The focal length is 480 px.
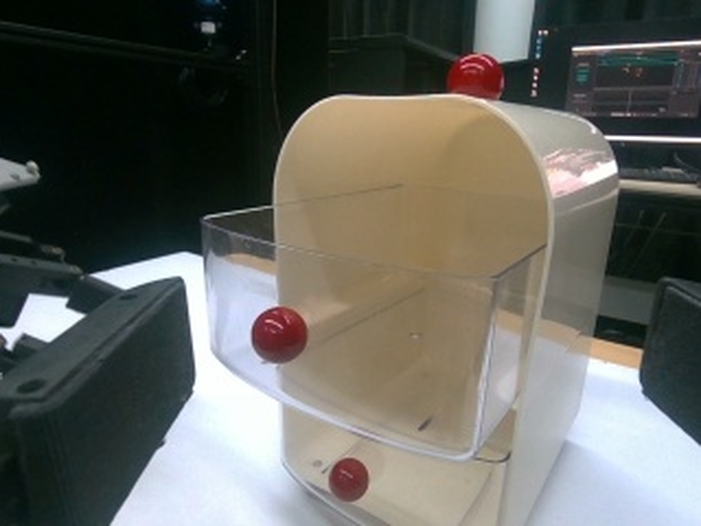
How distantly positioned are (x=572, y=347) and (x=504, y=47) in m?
1.849

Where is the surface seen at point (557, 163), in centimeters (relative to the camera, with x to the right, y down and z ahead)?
(7.3, -3.5, 16.5)

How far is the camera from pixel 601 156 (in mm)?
230

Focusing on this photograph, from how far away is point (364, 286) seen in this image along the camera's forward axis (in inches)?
5.51

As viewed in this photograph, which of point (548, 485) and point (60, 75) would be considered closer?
point (548, 485)

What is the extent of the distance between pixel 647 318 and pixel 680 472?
150.6cm

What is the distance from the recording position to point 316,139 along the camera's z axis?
225mm

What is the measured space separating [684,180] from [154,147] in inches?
57.82

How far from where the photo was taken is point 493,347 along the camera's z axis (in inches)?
5.23

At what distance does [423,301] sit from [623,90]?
164.1 cm

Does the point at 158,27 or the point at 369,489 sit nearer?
the point at 369,489

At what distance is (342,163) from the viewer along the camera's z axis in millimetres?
252

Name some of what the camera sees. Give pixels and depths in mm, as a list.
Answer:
- cream plastic drawer cabinet (557,220): 155 mm

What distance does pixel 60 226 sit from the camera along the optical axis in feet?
3.744

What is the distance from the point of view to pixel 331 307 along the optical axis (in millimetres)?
147

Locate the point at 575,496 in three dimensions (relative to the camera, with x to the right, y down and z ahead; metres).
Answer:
(0.133, 0.138, 0.276)

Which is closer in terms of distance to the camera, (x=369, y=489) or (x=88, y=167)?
(x=369, y=489)

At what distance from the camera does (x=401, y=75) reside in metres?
1.598
